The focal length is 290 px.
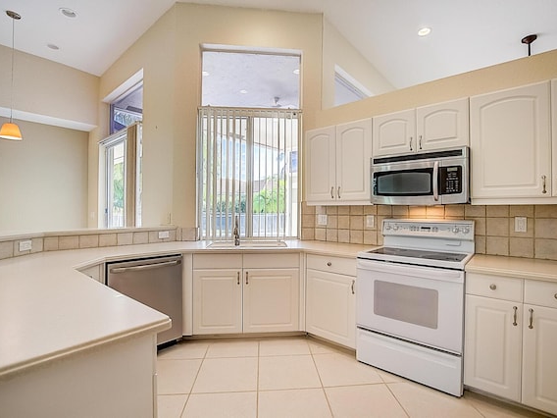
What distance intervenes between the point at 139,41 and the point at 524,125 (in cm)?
439

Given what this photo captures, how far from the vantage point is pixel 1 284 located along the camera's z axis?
1468mm

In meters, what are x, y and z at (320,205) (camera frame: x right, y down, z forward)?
(0.46, -0.04, 3.16)

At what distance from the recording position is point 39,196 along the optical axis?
5.00 meters

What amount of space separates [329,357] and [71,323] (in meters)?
2.04

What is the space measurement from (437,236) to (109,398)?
7.70 feet

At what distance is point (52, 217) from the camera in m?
5.13

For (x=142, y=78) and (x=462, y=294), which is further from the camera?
(x=142, y=78)

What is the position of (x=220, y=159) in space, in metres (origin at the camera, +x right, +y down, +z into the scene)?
(-0.65, -0.56, 3.31)

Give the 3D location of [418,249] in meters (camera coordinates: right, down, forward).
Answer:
(1.20, 0.35, 2.43)

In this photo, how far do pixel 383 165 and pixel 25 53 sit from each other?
5.24 m

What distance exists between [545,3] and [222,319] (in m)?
4.38

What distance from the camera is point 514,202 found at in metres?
1.91

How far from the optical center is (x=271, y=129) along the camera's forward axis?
131 inches

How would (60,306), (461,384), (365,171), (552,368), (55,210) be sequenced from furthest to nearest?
(55,210) → (365,171) → (461,384) → (552,368) → (60,306)

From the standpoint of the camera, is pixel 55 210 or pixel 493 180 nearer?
pixel 493 180

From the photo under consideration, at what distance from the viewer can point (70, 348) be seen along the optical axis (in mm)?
793

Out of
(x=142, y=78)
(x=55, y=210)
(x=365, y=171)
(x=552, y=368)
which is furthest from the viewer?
(x=55, y=210)

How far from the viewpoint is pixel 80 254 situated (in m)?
2.37

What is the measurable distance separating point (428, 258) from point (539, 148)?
3.30ft

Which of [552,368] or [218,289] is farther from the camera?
[218,289]

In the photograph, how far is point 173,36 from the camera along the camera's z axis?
3.32 metres

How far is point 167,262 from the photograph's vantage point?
2.56m
